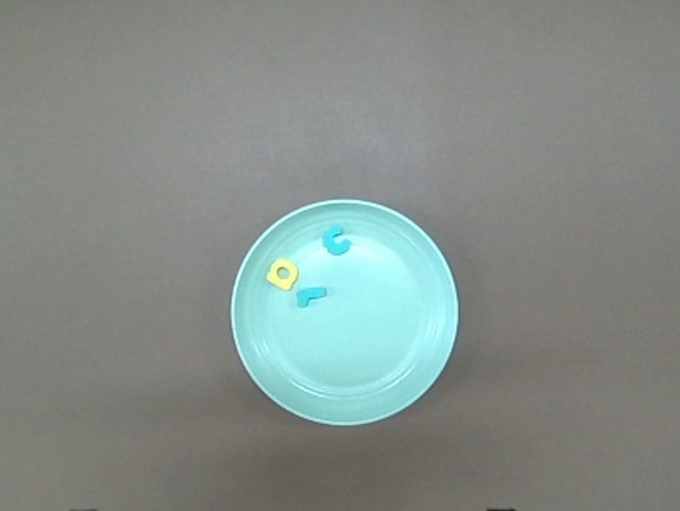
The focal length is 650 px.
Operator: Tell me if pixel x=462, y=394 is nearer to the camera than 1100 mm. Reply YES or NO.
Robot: YES
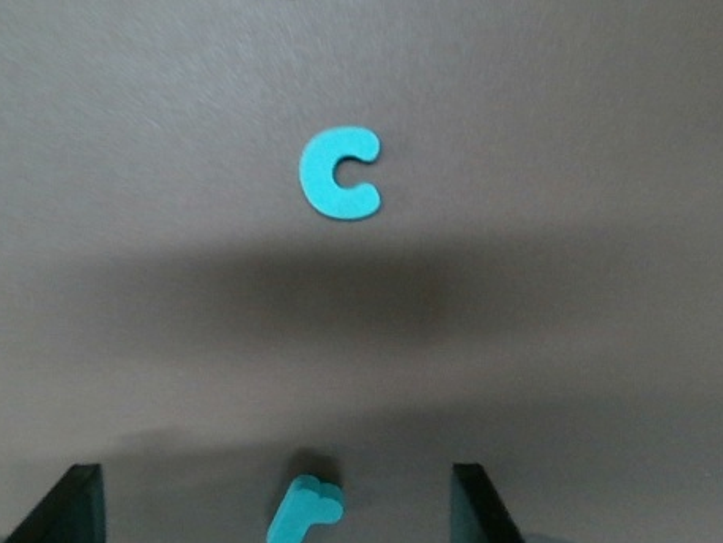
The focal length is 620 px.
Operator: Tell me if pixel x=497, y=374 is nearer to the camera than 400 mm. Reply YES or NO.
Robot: YES
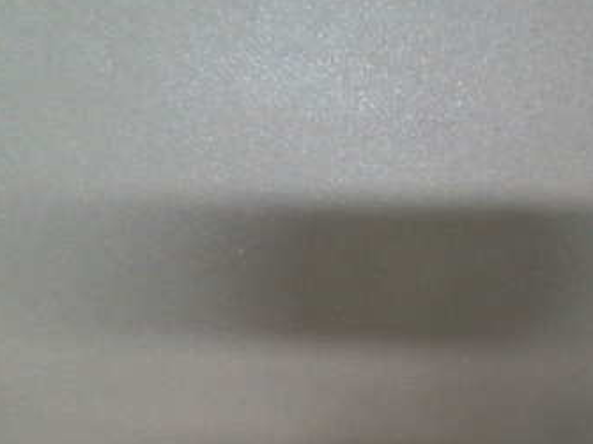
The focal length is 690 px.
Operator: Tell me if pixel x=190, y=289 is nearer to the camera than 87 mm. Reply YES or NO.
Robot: NO
